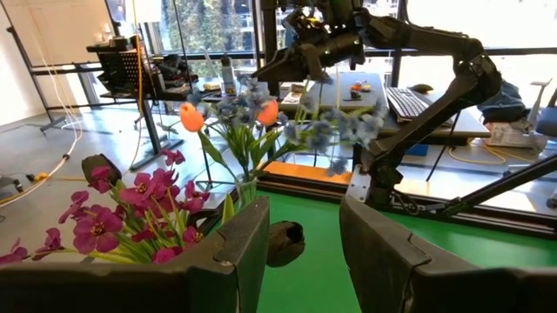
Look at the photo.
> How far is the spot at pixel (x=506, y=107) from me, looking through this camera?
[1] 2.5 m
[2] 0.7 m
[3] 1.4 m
1
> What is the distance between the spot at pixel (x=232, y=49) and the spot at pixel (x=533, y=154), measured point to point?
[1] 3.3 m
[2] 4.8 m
1
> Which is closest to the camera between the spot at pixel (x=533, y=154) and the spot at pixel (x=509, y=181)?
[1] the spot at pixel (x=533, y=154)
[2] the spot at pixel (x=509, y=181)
2
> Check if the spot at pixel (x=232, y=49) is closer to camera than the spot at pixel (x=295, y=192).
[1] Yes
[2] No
2
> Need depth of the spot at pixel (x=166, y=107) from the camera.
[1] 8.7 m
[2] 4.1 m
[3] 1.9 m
2
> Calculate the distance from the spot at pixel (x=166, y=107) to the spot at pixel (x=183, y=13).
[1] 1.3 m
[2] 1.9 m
1
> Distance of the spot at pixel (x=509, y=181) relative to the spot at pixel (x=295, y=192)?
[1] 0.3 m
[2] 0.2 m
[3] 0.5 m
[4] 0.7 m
3
